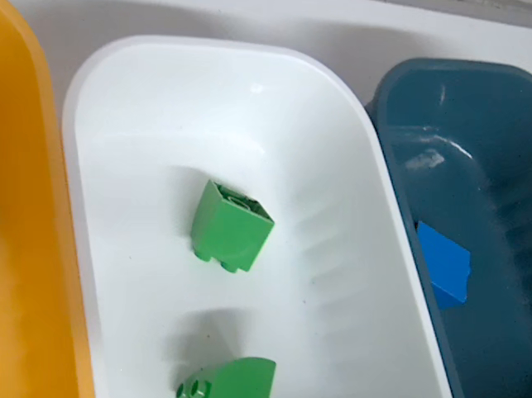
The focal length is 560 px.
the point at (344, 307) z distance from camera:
0.312 m
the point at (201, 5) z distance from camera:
0.367 m
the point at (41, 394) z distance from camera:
0.208 m
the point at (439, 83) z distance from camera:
0.369 m
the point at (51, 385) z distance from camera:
0.200 m
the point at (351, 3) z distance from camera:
0.446 m
